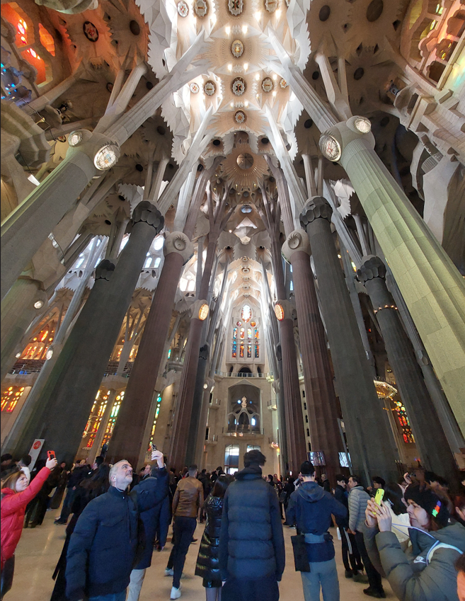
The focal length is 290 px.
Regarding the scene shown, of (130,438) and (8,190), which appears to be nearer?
(8,190)

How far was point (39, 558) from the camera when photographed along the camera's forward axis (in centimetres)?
384

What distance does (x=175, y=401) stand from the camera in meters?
20.9

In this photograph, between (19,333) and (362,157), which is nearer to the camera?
(19,333)

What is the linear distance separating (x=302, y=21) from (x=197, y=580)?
14.3 meters

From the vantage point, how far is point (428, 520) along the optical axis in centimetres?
202

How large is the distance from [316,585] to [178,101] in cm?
1814

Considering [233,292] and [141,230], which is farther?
[233,292]

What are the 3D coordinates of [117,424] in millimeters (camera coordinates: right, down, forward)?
(-3290, 3555, 8203)

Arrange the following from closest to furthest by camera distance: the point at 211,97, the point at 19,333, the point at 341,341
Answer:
1. the point at 19,333
2. the point at 341,341
3. the point at 211,97

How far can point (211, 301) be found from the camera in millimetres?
20297

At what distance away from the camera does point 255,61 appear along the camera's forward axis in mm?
15211

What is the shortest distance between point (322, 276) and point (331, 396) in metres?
3.63

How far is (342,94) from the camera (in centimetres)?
861

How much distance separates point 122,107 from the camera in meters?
8.34

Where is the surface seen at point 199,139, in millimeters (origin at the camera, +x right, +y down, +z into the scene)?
(-1697, -8411, 14898)

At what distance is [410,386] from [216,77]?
1798 cm

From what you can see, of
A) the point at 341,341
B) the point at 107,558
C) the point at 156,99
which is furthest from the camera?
the point at 156,99

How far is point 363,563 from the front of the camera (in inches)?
146

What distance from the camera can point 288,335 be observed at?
47.6 feet

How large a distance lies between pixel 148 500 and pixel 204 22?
745 inches

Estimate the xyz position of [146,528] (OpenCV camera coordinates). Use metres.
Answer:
(-0.91, 2.43, 3.05)

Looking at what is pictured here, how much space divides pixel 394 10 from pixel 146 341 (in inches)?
528
